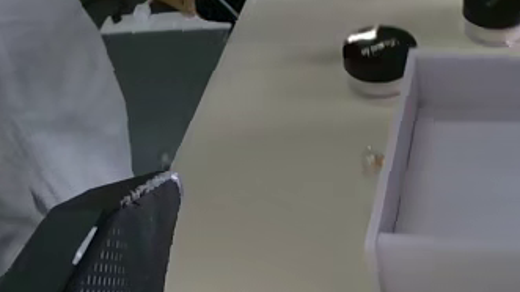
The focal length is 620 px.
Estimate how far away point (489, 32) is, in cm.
44.9
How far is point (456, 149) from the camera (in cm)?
38.8
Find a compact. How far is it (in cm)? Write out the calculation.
Location: (376, 51)
Endpoints: (379, 25), (379, 96)
Size in pixels = 96 - 25 = 71 px
Real size ≈ 5.1 cm
Depth = focal length · real size / size in pixels = 620 · 5.1 / 71 = 44.5 cm
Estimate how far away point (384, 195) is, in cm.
30.2
